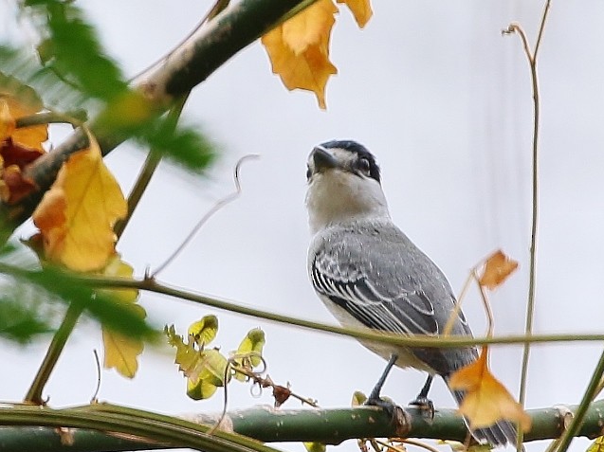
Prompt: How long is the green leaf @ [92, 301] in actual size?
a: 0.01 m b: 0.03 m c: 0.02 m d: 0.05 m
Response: d

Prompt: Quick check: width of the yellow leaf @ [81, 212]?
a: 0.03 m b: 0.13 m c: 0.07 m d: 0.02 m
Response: a

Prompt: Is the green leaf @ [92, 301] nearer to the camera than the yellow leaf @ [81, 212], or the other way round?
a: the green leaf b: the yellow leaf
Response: a

